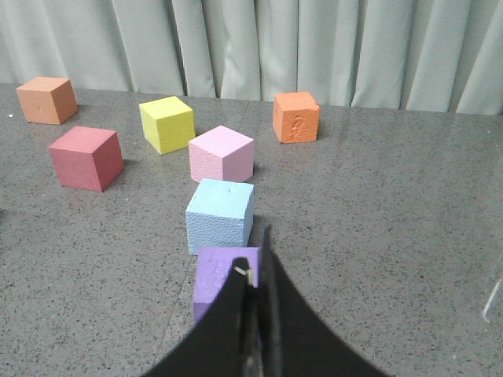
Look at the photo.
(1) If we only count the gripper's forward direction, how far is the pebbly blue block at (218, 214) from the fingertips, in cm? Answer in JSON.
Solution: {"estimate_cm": 24.8}
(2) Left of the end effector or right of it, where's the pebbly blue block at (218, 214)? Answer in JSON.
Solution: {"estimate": "left"}
